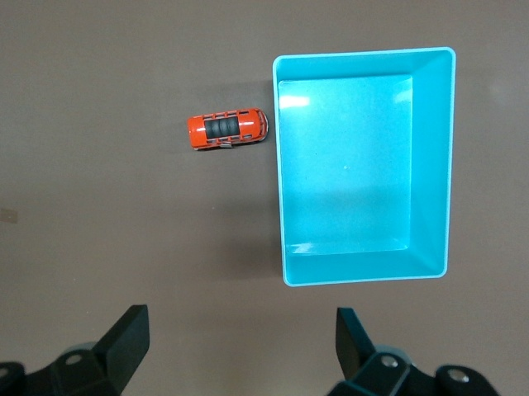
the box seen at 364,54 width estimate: 253 millimetres
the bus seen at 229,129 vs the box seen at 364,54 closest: the box
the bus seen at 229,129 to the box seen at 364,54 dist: 207 millimetres
